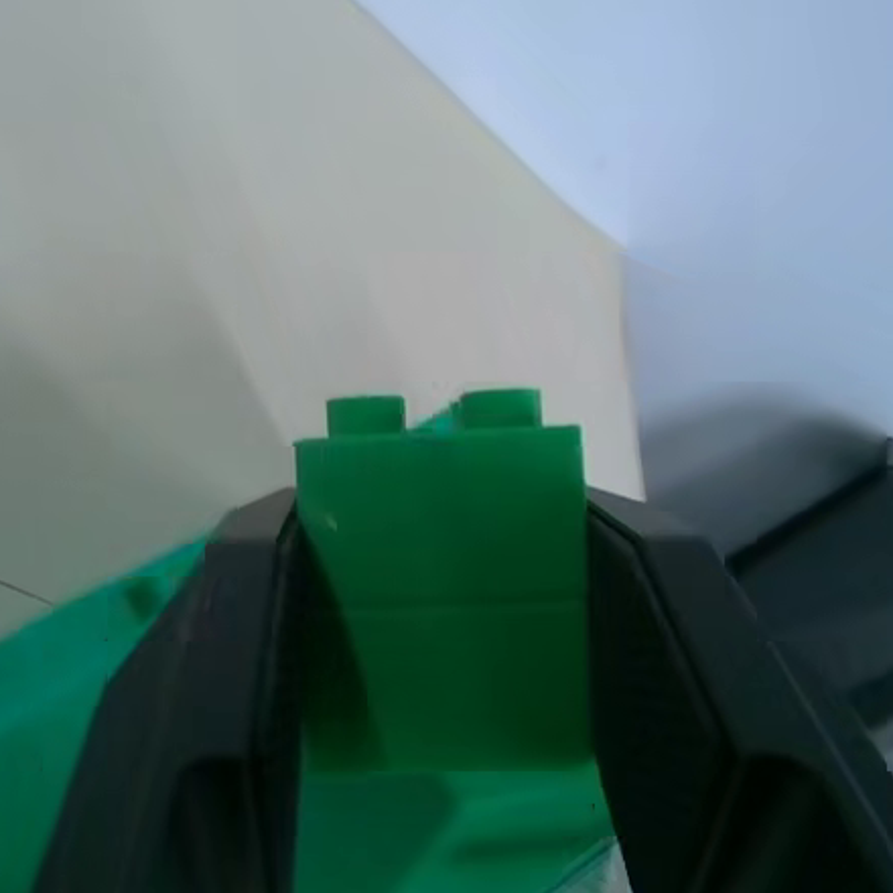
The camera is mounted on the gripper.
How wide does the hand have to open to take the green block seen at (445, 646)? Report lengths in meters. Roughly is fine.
0.03 m
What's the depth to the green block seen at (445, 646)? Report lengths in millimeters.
79 mm
